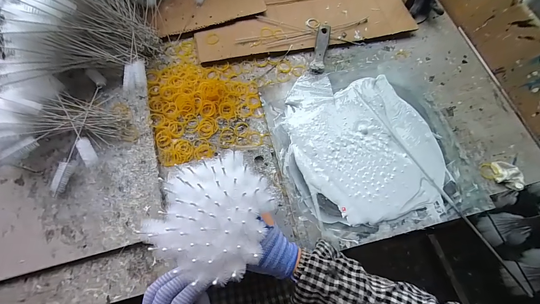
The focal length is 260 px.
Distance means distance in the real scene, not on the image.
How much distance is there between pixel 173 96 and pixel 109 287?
13.56 inches

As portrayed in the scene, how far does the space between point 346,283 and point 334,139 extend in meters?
0.25

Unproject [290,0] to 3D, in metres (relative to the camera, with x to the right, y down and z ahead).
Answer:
(0.047, -0.353, 0.601)

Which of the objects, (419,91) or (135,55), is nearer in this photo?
(135,55)

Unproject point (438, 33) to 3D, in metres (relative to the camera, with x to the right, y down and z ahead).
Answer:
(0.381, -0.268, 0.583)

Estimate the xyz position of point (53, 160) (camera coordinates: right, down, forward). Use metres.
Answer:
(-0.382, 0.015, 0.453)

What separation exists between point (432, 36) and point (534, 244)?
0.89 metres

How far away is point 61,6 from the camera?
0.43 m

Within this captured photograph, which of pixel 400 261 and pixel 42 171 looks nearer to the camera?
pixel 42 171

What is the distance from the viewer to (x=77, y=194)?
0.44 meters

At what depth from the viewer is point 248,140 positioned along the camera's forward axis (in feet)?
1.61

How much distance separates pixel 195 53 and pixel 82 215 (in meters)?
0.37

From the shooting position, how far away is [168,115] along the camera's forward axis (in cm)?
50.1

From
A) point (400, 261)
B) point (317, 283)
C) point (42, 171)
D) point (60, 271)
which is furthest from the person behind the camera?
point (400, 261)

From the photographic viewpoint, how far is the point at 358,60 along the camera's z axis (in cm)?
56.1

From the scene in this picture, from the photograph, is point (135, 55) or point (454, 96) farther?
point (454, 96)

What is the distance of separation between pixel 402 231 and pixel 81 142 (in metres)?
0.55

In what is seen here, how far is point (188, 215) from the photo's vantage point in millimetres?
248

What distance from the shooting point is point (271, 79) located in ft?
1.77

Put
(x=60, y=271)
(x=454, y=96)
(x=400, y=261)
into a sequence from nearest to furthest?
1. (x=60, y=271)
2. (x=454, y=96)
3. (x=400, y=261)

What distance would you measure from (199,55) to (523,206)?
129.8 centimetres

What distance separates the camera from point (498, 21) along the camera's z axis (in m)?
0.52

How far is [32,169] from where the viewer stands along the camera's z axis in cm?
44.5
